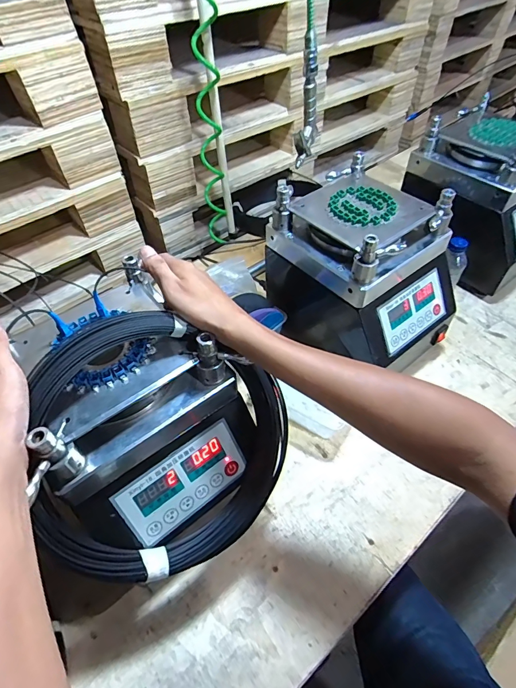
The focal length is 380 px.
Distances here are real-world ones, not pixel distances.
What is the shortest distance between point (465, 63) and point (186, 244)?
1359 mm

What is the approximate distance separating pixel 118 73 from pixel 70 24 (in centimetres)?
10.0

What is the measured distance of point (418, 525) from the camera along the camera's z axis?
0.550 meters

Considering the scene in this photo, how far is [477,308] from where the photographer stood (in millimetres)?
828

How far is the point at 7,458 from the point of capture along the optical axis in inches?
11.41

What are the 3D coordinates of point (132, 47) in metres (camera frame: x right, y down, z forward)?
(-0.235, -0.553, 0.701)

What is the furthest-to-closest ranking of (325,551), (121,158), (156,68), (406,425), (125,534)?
(121,158)
(156,68)
(325,551)
(125,534)
(406,425)

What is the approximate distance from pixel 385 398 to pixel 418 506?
33.7cm

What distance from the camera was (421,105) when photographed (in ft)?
4.390

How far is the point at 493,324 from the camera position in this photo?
79.8 cm

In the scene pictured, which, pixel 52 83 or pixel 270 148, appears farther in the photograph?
pixel 270 148

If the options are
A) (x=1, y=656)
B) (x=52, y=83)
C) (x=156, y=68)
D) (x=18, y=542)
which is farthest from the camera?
(x=156, y=68)

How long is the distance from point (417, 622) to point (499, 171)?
788mm

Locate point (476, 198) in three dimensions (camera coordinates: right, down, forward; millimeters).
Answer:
(471, -314, 808)

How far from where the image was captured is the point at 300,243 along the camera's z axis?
1.990ft

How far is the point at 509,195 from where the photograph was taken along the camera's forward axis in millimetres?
689

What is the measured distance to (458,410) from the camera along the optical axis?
31.7 cm

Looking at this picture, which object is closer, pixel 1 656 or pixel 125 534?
pixel 1 656

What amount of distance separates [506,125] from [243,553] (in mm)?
931

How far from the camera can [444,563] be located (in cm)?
113.3

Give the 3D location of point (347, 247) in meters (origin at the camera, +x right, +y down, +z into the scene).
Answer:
(0.129, -0.140, 0.542)

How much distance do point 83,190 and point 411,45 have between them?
1.085 meters

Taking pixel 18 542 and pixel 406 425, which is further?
pixel 406 425
